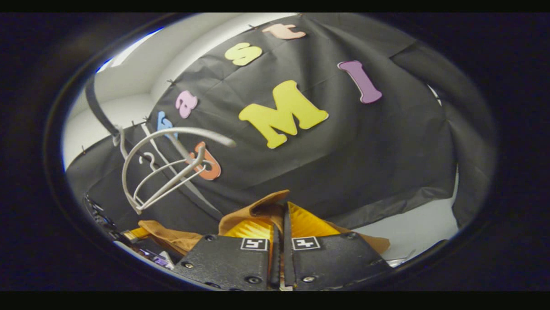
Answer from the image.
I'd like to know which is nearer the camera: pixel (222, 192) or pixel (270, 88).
pixel (270, 88)

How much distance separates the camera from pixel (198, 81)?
586 mm

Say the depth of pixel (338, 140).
604 mm

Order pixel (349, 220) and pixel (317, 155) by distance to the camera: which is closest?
pixel (317, 155)

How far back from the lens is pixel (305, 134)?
644 mm

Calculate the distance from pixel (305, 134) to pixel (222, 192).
730 mm

